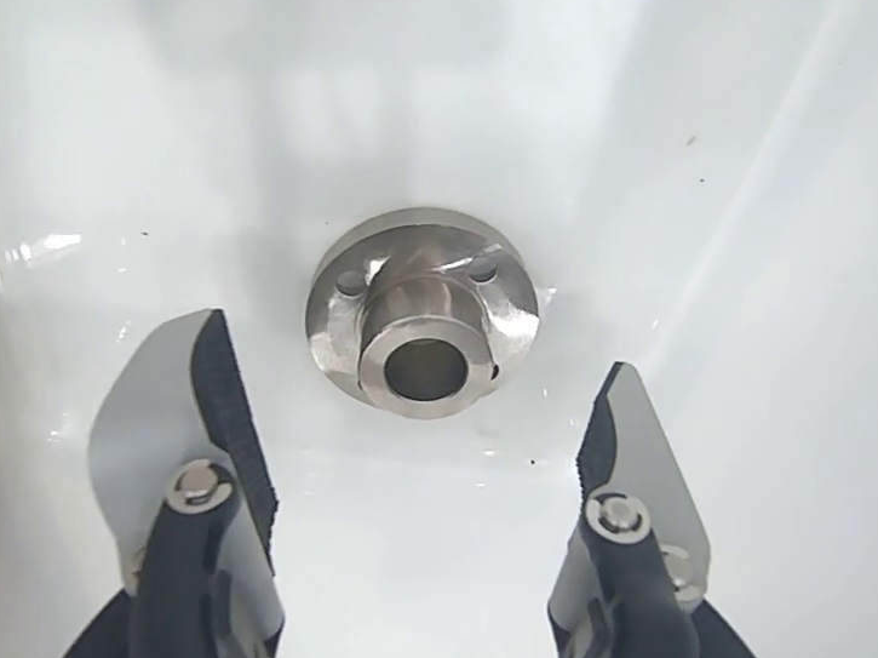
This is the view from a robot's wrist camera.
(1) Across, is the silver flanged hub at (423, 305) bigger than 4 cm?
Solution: yep
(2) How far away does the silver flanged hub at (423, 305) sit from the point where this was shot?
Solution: about 12 cm
